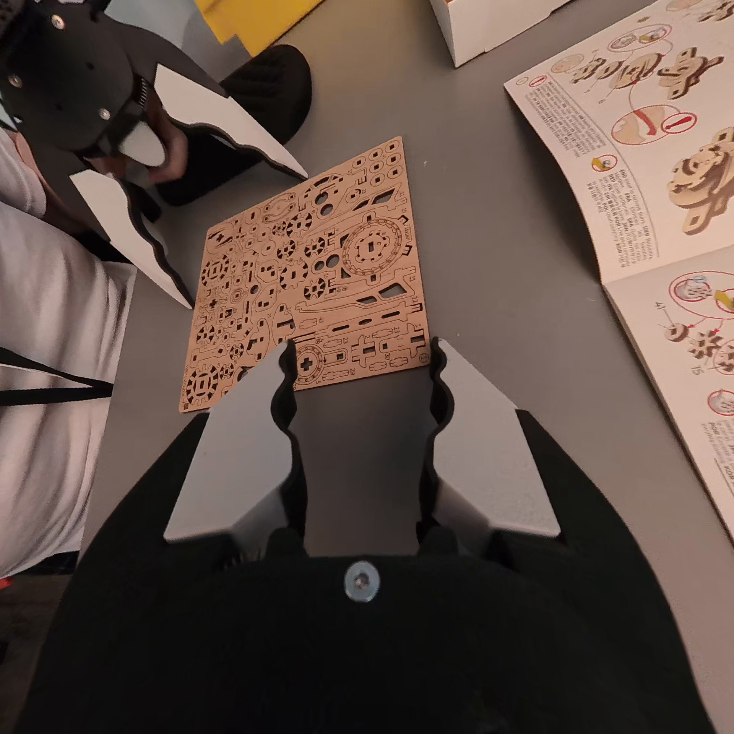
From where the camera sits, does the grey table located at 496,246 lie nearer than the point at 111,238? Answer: Yes
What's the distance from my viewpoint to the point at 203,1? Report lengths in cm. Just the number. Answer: 29.2
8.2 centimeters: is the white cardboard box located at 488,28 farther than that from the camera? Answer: Yes
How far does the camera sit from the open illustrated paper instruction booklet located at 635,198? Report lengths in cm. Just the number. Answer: 12.4
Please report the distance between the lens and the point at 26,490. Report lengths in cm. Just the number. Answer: 22.5
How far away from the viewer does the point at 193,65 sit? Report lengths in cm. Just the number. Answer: 19.1
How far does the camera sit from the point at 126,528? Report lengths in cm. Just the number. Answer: 6.2
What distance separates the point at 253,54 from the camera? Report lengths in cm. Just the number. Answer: 33.5
